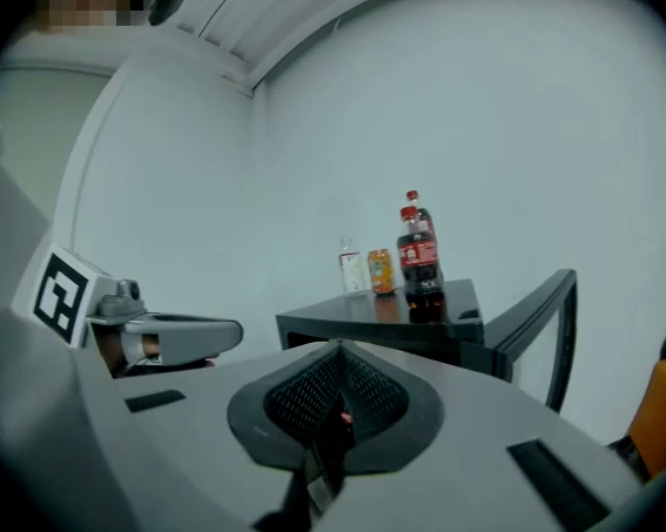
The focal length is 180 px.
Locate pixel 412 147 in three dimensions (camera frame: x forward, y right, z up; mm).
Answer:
(525, 290, 430)

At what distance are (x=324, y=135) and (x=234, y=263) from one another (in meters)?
0.79

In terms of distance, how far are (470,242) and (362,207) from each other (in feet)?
1.34

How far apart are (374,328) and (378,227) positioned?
1.578 feet

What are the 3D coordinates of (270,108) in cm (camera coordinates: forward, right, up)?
(97.0, -46.9, 113.4)

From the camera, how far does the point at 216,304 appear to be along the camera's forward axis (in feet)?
2.44

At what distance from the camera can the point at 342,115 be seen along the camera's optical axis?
674 millimetres

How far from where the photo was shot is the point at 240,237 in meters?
0.89

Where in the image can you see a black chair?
(536,316)

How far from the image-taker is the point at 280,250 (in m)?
0.95

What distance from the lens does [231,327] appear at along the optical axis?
153 millimetres

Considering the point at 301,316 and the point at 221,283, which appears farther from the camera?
the point at 221,283

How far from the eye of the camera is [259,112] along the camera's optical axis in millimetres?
956

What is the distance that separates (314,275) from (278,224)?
1.184ft

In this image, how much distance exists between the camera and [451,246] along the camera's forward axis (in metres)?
0.49

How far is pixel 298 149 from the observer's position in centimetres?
83.2

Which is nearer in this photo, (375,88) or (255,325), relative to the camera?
(375,88)
